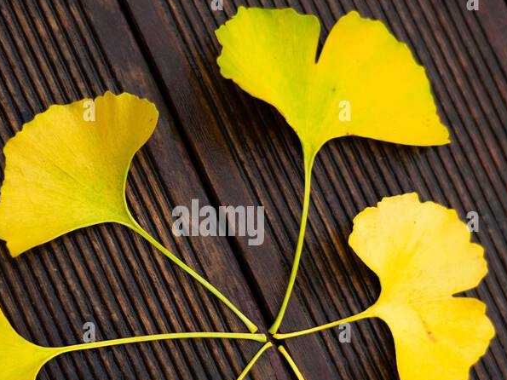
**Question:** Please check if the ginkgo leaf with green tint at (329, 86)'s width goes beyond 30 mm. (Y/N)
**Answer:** Y

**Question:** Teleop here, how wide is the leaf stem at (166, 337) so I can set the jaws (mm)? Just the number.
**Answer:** 2

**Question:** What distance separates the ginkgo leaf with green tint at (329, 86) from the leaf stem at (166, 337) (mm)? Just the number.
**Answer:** 101

